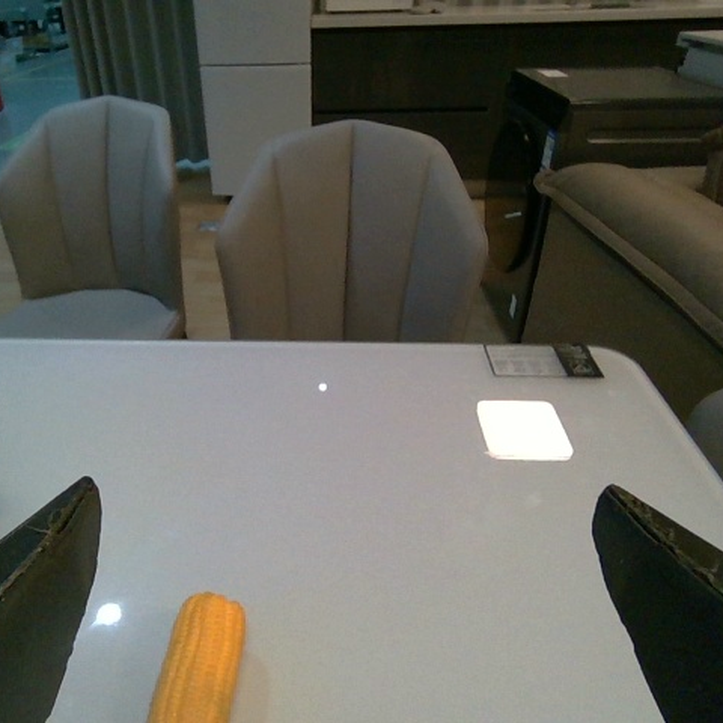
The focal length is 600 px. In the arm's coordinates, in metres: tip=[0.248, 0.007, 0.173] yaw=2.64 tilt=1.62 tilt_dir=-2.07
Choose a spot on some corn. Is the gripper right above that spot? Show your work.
Corn: pixel (199, 663)
Spot straight below the gripper: below the image
Offset right in the image ≈ -0.079 m
Offset up in the image ≈ 0.176 m
Image right, in the arm's axes = (cos(yaw), sin(yaw)) = (cos(2.64), sin(2.64)) = (-0.877, 0.481)
Image up, in the arm's axes = (-sin(yaw), cos(yaw)) = (-0.481, -0.877)
Move = offset right * image right + offset up * image up = -0.079 * (-0.877, 0.481) + 0.176 * (-0.481, -0.877) = (-0.015, -0.192) m
Goal = tip + move = (0.248, 0.007) + (-0.015, -0.192) = (0.233, -0.185) m
Length of the move = sqrt((-0.015)^2 + (-0.192)^2) = 0.193 m
Lined up (within 0.02 m)? 0.193 >= 0.02, so no
